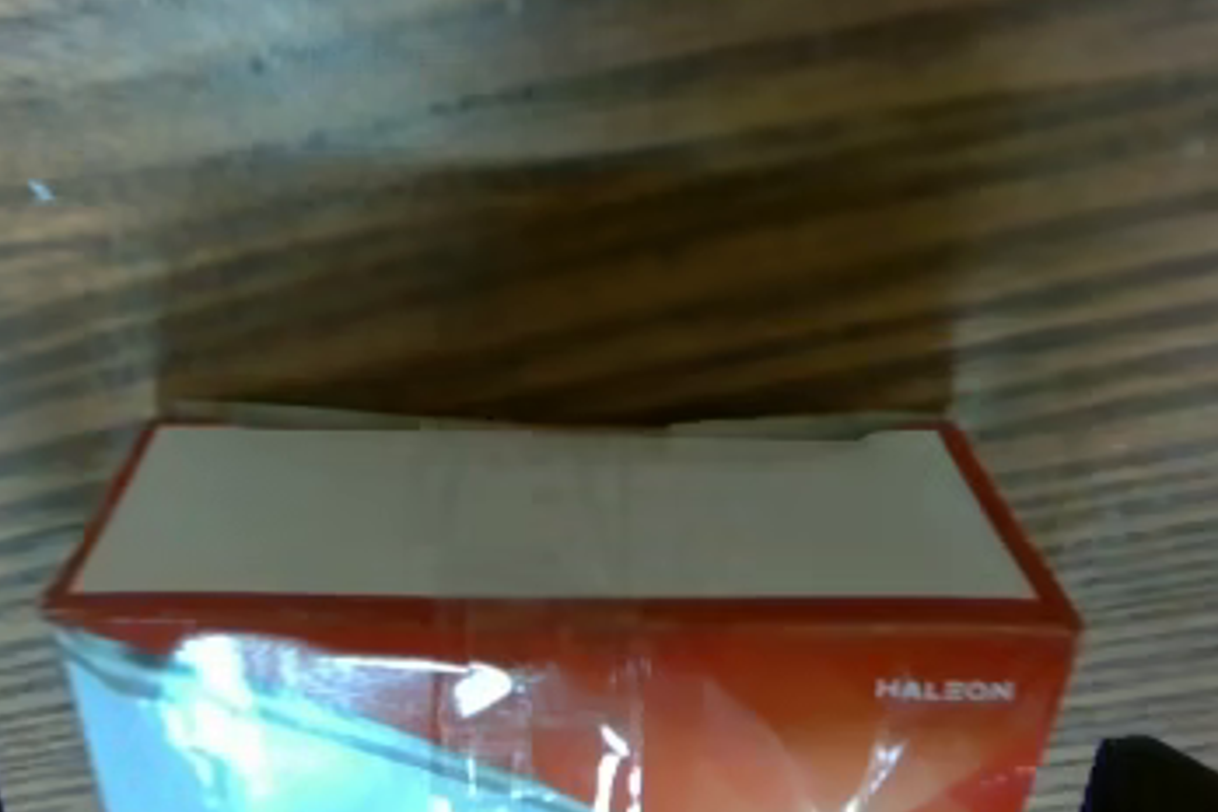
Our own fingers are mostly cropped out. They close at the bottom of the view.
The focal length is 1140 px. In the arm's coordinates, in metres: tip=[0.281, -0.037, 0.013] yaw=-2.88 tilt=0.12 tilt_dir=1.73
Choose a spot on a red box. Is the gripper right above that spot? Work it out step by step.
Red box: at (568, 705)
Going straight down, the gripper lands at: (519, 800)
Error right in the image ≈ 0.003 m
Error up in the image ≈ 0.021 m
Image right, in the arm's axes = (cos(yaw), sin(yaw)) = (cos(-2.88), sin(-2.88)) = (-0.966, -0.259)
Image up, in the arm's axes = (-sin(yaw), cos(yaw)) = (0.259, -0.966)
Move = error right * image right + error up * image up = 0.003 * (-0.966, -0.259) + 0.021 * (0.259, -0.966) = (0.003, -0.021) m
Target = tip + move = (0.281, -0.037) + (0.003, -0.021) = (0.284, -0.058) m
Length of the move = sqrt(0.003^2 + (-0.021)^2) = 0.021 m
Lined up (within 0.02 m)? 0.021 >= 0.02, so no
